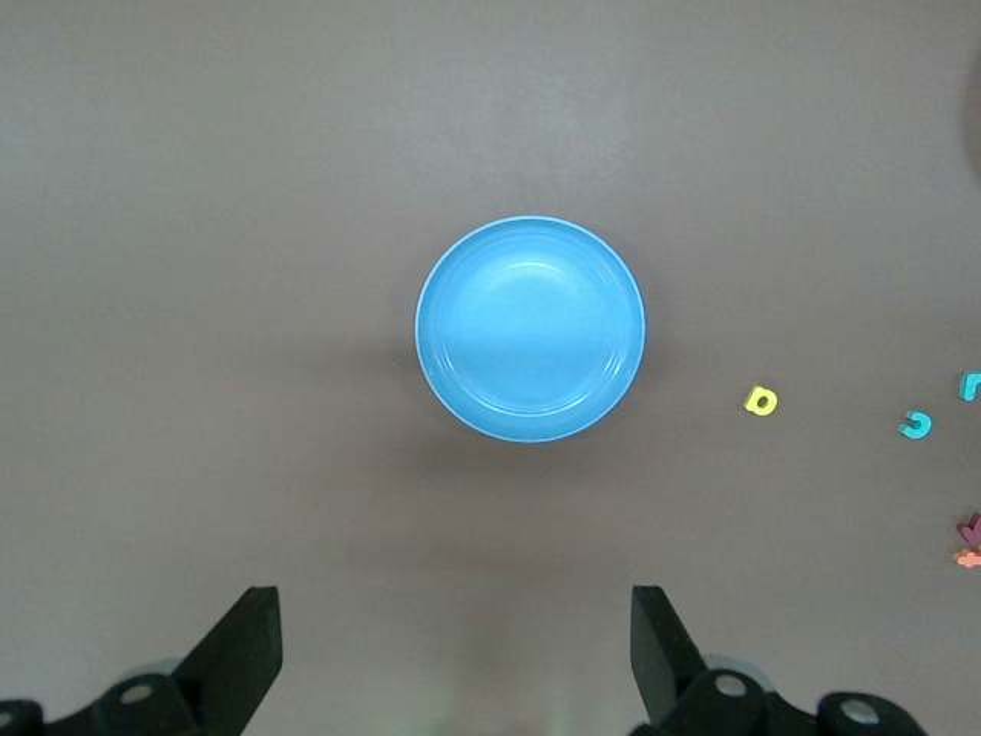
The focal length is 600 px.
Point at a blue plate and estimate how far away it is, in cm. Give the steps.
Position in the image: (529, 328)
Edges: (414, 329), (646, 329)
Size in pixels = 646 - 414 = 232 px
True size ≈ 19.8 cm
Depth = focal length × true size / size in pixels = 600 × 19.8 / 232 = 51.2 cm
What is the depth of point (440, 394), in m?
0.525
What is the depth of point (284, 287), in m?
0.530
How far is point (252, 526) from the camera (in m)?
0.586
